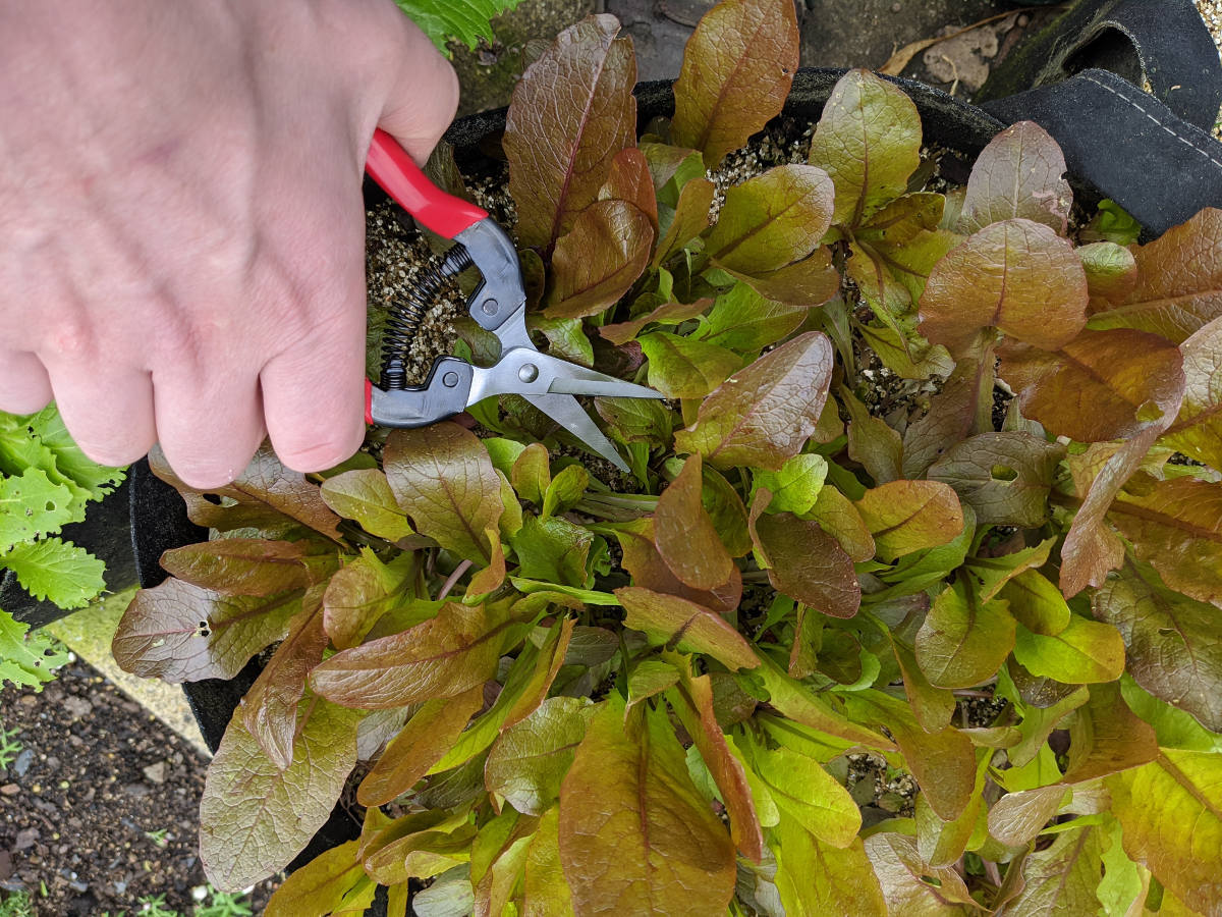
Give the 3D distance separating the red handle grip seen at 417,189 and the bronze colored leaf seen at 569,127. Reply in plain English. 4.3 cm
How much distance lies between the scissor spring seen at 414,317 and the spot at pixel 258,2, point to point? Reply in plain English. approx 11.7 cm
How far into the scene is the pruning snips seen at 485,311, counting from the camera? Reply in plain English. It's roughly 32.8 cm from the lens.
